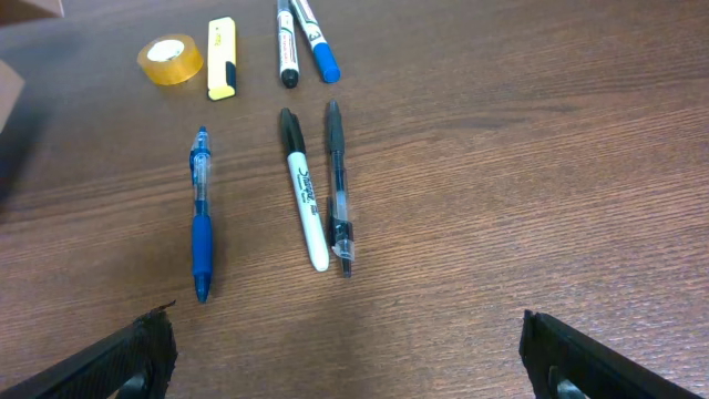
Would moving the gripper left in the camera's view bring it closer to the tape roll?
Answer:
Yes
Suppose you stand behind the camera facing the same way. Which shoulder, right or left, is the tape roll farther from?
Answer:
Right
